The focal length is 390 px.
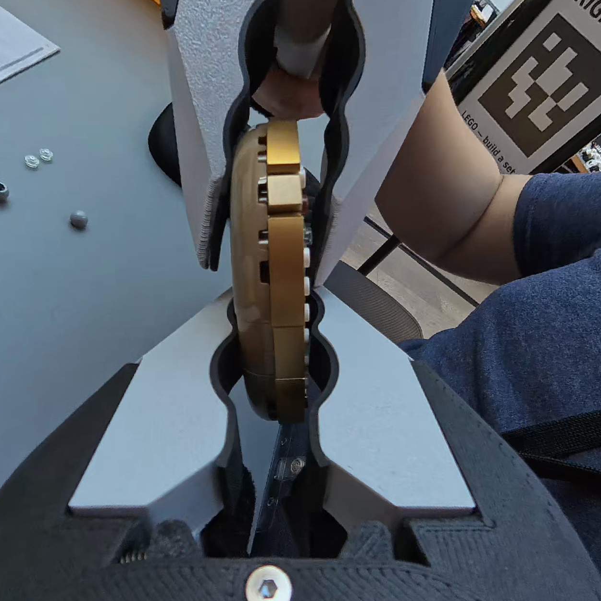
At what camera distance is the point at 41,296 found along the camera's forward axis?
20.7cm

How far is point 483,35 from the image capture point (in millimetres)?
2378

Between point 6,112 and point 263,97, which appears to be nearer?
point 263,97

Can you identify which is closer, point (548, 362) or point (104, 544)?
point (104, 544)

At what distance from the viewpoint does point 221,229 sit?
0.374ft

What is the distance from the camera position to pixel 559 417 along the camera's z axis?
18.4 cm

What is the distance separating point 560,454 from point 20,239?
0.296m

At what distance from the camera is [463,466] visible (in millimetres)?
70

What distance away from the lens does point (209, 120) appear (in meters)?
0.106

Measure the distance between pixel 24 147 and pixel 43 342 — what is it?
140mm

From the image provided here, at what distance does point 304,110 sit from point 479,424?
0.531 feet

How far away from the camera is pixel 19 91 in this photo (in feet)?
0.888

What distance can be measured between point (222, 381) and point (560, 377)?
0.179 meters

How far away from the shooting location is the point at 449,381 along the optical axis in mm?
236

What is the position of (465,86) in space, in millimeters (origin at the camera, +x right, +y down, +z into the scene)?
(306, -399, 770)

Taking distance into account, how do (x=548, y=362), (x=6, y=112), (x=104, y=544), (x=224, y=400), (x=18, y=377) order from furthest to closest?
(x=6, y=112) > (x=548, y=362) > (x=18, y=377) > (x=224, y=400) > (x=104, y=544)

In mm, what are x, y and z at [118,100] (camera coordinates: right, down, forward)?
(-155, -168, 329)

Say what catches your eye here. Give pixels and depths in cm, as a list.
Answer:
- round gold lego disc [281, 284]: 9.0 cm
- framed sign [558, 74]: 66.5 cm
